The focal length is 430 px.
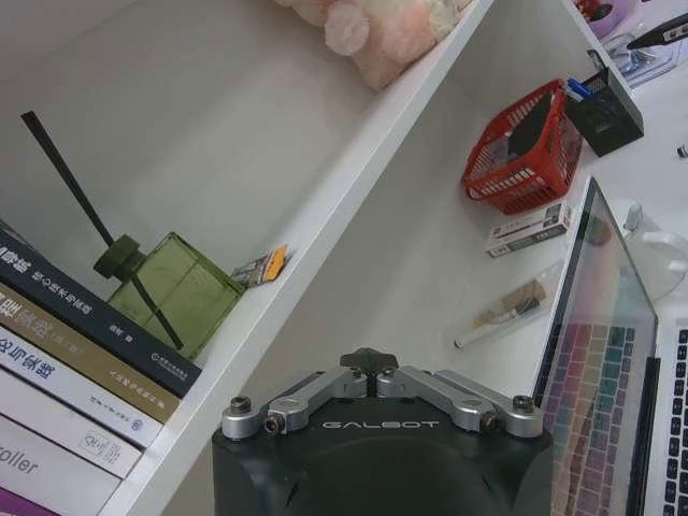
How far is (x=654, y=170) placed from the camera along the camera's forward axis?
1.991 ft

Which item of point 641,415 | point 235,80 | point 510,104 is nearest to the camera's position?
point 641,415

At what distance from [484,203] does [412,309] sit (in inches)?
12.12

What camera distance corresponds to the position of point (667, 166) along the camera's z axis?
595mm

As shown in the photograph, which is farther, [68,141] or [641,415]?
[68,141]

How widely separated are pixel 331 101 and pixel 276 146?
0.145 m

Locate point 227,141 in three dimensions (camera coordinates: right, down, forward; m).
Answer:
(-0.161, -0.170, 0.581)

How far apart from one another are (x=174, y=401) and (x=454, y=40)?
0.496 m

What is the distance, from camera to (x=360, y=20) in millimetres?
587

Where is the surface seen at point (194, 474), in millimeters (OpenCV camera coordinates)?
(-168, 234, 468)

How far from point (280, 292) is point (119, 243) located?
161 mm

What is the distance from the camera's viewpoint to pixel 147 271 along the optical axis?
0.374m

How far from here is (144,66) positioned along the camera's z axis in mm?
538

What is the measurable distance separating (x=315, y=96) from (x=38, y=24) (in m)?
0.367

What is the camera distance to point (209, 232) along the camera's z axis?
539 mm

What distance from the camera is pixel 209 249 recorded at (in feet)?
1.754

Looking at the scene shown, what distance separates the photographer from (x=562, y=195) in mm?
735

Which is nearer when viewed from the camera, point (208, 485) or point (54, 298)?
point (54, 298)

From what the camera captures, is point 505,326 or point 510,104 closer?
point 505,326

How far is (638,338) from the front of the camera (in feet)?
1.280

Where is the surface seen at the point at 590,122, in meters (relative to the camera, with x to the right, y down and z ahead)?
(0.406, -0.236, 0.693)

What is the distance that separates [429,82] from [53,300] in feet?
1.345

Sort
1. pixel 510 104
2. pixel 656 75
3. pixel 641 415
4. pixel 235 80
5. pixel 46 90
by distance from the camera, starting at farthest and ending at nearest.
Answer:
pixel 510 104 → pixel 656 75 → pixel 235 80 → pixel 46 90 → pixel 641 415
